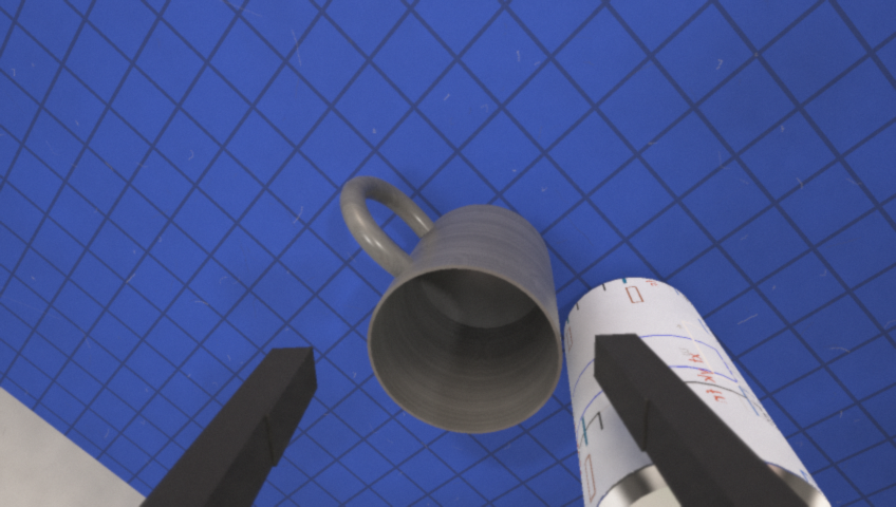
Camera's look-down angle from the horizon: 67°
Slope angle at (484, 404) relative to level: 90°
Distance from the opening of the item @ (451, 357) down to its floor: 77 millimetres
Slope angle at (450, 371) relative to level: 90°
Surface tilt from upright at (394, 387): 1°
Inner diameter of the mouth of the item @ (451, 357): 69 millimetres
